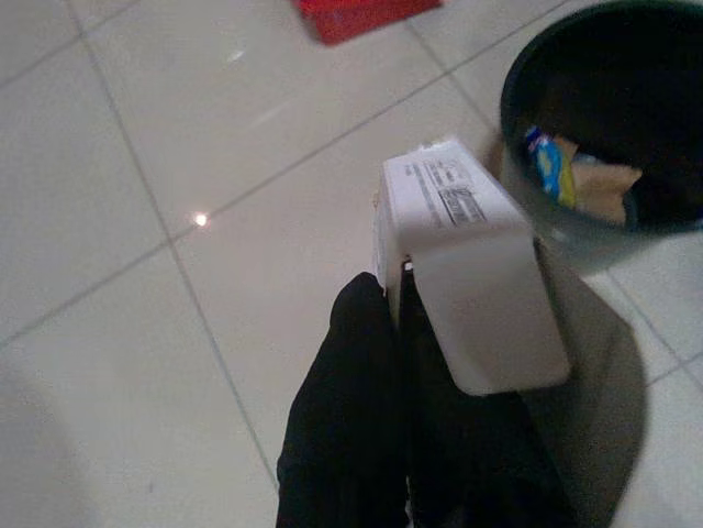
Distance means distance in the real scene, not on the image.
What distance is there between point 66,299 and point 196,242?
0.862 feet

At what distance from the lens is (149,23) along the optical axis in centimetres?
91.1

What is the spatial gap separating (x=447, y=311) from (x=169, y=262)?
76.6cm

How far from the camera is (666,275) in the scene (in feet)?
1.929

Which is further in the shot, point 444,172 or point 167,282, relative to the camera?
point 167,282

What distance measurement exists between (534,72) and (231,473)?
656 millimetres

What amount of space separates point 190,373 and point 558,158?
616mm

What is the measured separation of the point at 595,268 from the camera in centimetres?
58.1

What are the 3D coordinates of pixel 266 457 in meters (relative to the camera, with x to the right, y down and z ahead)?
(-0.127, 0.278, 0.646)

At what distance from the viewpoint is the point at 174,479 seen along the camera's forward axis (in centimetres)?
66.8

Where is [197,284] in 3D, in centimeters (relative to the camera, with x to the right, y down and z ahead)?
(-26.0, 3.2, 74.1)

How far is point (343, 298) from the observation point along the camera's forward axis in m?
0.089

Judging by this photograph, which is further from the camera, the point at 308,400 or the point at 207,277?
the point at 207,277

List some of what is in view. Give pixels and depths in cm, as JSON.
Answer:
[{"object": "white box", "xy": [467, 279], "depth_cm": 7.5}, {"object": "glossy tiled floor", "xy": [165, 165], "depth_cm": 82.0}]

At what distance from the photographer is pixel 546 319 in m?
0.068

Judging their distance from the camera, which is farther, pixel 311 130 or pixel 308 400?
pixel 311 130

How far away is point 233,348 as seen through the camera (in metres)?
0.698

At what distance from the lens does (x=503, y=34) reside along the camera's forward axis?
0.730 meters
